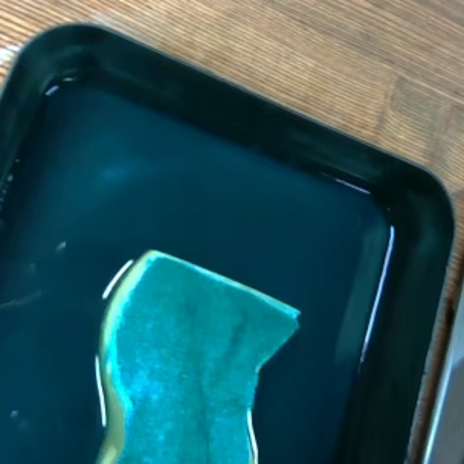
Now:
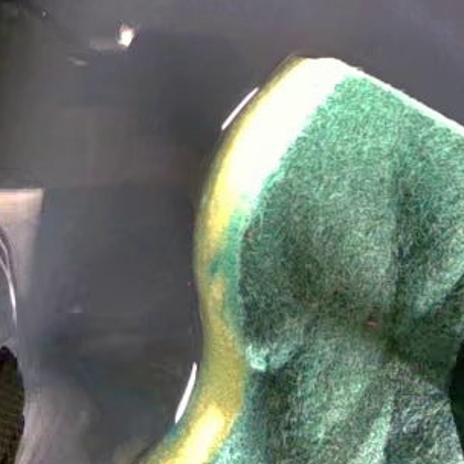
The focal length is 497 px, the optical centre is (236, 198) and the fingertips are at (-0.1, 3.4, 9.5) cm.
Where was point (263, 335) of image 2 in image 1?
[128, 382]
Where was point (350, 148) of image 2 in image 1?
[162, 289]
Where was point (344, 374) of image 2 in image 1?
[171, 402]
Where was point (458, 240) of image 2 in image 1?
[222, 328]
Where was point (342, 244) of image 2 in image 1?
[162, 332]
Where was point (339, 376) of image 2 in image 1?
[168, 403]
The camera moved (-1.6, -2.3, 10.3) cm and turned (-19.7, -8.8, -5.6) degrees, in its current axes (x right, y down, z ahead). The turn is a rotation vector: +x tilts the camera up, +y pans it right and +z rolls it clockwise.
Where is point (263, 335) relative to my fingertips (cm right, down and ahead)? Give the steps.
Match in image 1: (128, 382)
Lens distortion: small
Without the rotation = (128, 382) rotated by (19.7, 8.8, 5.6) degrees = (203, 195)
Parallax in y = 195 - 335 = -140 px
Pixels from centre = 195 - 198 = -3 px
Depth = (focal length · move down - pixels from centre · move ahead) / parallax = (497 · (-2.3) - (-3) · 10.3) / (-140) = (-1143.1 - (-30.9)) / (-140) = -1112.2 / (-140) = 7.9 cm
Right of the camera = (x - centre x) · depth / focal length = (263 - 236) · 7.9 / 497 = 0.4 cm
Down from the camera = (y - centre y) · depth / focal length = (335 - 198) · 7.9 / 497 = 2.2 cm
Offset = (right, down, depth) - fingertips = (0.4, 2.2, 7.9) - (-0.1, 3.4, 9.5) = (0.5, -1.2, -1.6) cm
Between the fingers? maybe
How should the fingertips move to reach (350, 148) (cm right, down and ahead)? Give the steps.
Match in image 1: (162, 289)
Lens distortion: small
Without the rotation = (162, 289) rotated by (19.7, 8.8, 5.6) degrees = (240, 112)
Parallax in x = 240 - 350 = -110 px
Pixels from centre = 240 - 236 = 4 px
Depth = (focal length · move right - pixels from centre · move ahead) / parallax = (497 · (-1.6) - 4 · 10.3) / (-110) = (-795.2 - 41.2) / (-110) = -836.4 / (-110) = 7.6 cm
Right of the camera = (x - centre x) · depth / focal length = (350 - 236) · 7.6 / 497 = 1.7 cm
Down from the camera = (y - centre y) · depth / focal length = (148 - 198) · 7.6 / 497 = -0.8 cm
Offset = (right, down, depth) - fingertips = (1.7, -0.8, 7.6) - (-0.1, 3.4, 9.5) = (1.8, -4.2, -1.9) cm
Between the fingers? no
